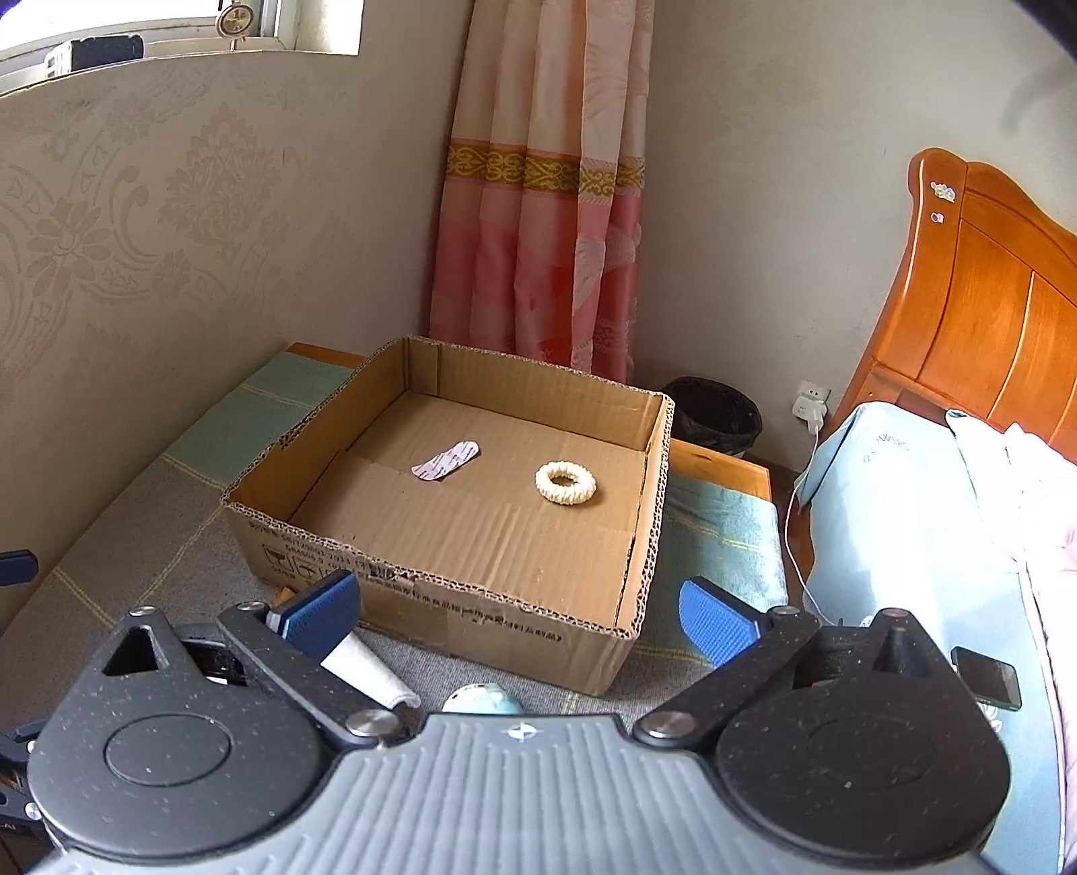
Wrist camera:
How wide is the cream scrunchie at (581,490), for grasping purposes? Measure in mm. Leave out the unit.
47
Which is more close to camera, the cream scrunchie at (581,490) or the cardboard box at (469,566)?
cardboard box
